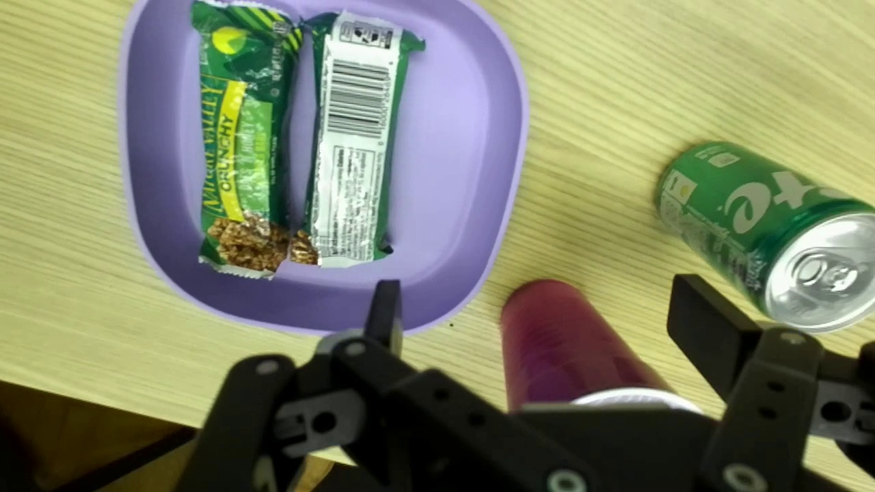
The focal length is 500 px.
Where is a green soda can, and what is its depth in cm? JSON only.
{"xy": [776, 227], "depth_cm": 19.7}
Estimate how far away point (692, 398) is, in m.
0.357
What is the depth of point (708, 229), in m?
0.232
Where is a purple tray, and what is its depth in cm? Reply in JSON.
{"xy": [463, 118], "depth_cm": 26.1}
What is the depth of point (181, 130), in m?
0.253
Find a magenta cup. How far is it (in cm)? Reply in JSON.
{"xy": [572, 363], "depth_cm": 22.4}
